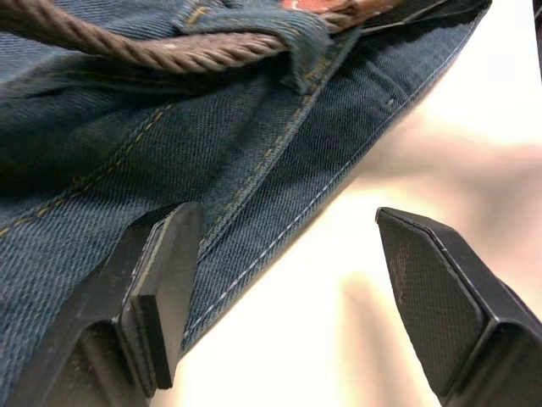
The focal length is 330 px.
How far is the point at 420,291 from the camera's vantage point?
74mm

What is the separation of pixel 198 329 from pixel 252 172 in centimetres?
5.1

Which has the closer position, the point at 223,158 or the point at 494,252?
the point at 223,158

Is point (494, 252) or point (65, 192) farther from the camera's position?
point (494, 252)

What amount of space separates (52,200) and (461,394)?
10.2 cm

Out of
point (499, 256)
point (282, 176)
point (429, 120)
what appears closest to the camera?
point (282, 176)

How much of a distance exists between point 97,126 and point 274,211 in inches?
2.23

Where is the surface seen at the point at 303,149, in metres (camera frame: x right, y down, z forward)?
(0.013, -0.019, 0.122)

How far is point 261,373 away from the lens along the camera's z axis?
9.8cm

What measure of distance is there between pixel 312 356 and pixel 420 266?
0.164ft

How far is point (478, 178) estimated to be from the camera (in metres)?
0.173

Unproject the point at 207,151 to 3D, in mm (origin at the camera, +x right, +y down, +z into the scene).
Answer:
(-19, -16, 103)

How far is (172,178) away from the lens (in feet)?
0.323

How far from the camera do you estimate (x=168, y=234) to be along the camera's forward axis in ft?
0.225

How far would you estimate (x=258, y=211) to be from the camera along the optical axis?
106 mm

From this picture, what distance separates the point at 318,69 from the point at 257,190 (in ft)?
0.180

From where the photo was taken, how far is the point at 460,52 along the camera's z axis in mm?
213

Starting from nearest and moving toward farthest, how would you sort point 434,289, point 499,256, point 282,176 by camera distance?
point 434,289
point 282,176
point 499,256

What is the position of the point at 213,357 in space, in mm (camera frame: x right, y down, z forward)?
(-15, 45, 96)

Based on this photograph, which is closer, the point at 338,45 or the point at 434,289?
the point at 434,289

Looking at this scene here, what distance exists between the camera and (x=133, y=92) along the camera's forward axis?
9.6cm

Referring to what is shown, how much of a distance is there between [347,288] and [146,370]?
79 mm

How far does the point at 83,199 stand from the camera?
0.290 feet
